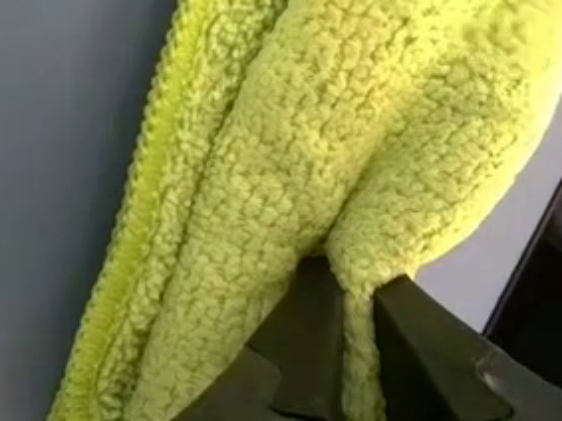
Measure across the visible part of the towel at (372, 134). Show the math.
Physical span ~ 5.7 cm
Edge pixels: (160, 58), (511, 185)
Span in the image = sqrt((511 - 160)**2 + (185 - 58)**2) = 373 px
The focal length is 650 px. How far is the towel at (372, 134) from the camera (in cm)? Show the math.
Distance = focal length * physical span / span in the image = 650 * 5.7 / 373 = 9.9 cm
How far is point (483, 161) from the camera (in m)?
0.097
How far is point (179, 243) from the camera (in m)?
0.101
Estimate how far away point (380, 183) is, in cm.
9.9
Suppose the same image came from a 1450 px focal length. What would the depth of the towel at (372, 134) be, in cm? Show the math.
Distance = focal length * physical span / span in the image = 1450 * 5.7 / 373 = 22.2 cm
